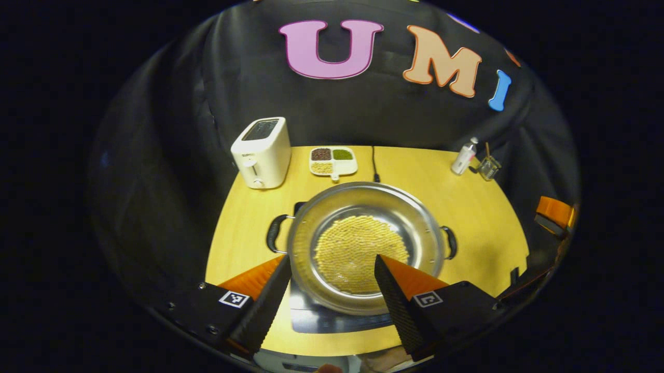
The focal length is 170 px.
Input: How much farther off is the point at <415, 146> than the white toaster at <261, 152>? Tell me briefly.
Output: 266 mm.
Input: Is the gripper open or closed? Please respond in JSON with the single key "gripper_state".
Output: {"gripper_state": "open"}
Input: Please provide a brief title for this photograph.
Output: Gripper Above a Metal Pan
Input: please estimate depth for the point at <434, 175>
Tell me briefly.
Output: The depth is 522 mm.
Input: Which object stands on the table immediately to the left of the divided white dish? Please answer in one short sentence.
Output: A white toaster stands immediately to the left of the divided white dish.
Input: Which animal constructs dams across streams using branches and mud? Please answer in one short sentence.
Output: The beaver constructs dams across streams using branches and mud.
